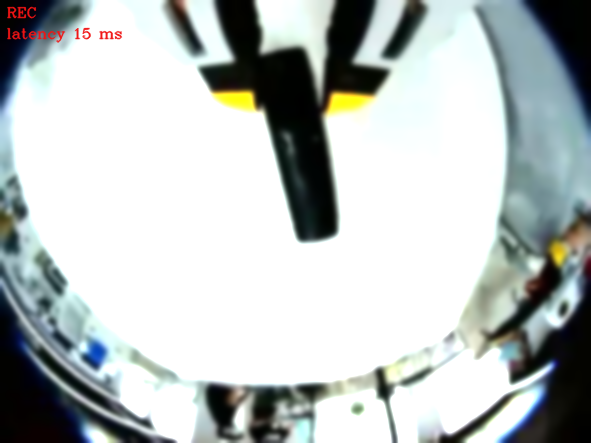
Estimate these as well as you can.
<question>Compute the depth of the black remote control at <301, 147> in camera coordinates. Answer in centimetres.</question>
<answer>roughly 12.1 cm</answer>
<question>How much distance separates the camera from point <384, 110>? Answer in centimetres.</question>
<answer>roughly 13.3 cm</answer>
